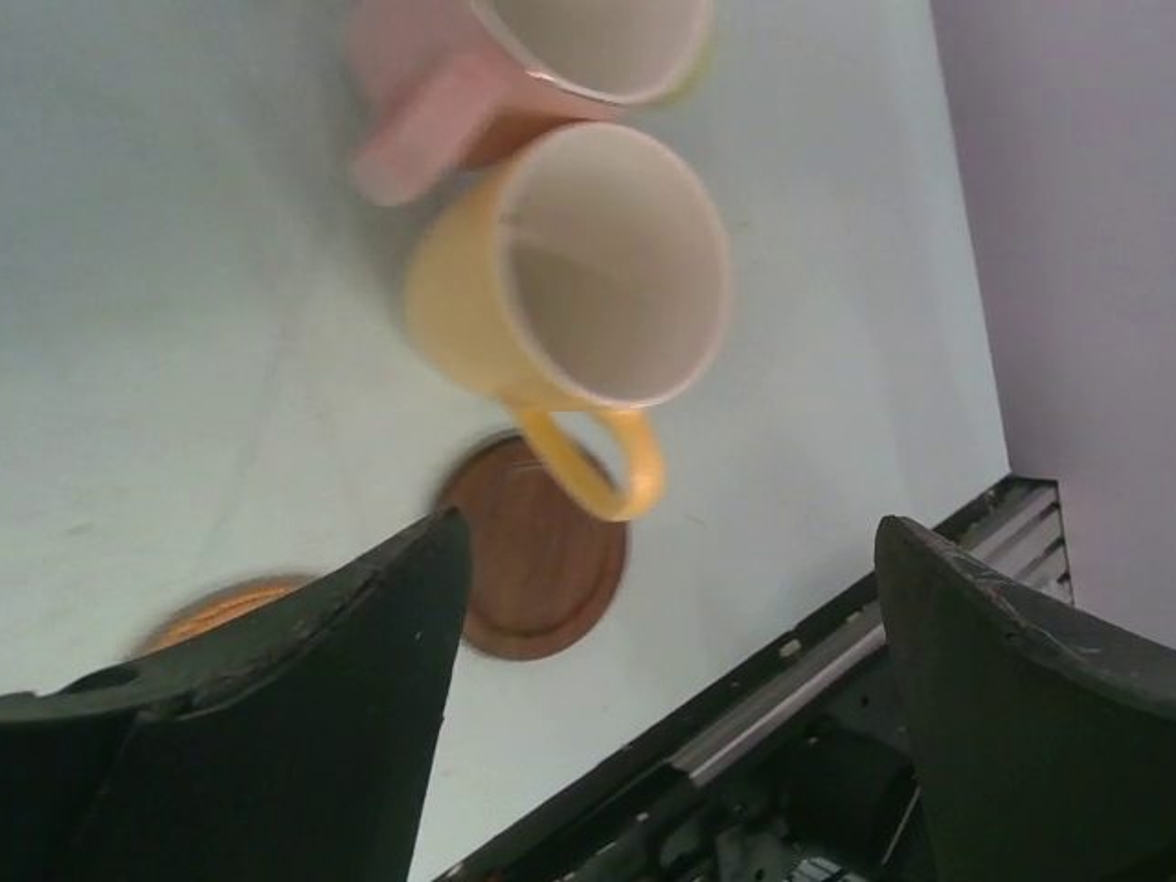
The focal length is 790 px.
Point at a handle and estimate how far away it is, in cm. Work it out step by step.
Location: (418, 146)
Endpoints: (371, 200), (484, 65)
Apparent size = sqrt((484 - 371)^2 + (200 - 65)^2) = 176 px
Actual size ≈ 4.6 cm
Distance from the camera = focal length * actual size / apparent size = 790 * 4.6 / 176 = 20.6 cm
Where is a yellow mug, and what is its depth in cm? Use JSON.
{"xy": [568, 289], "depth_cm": 29.4}
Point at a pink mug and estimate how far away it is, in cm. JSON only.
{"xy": [482, 72], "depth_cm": 19.7}
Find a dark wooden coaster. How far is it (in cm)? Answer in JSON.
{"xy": [546, 550], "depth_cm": 31.8}
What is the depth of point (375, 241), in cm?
27.9
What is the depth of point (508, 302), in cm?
20.2
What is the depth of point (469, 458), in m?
0.302
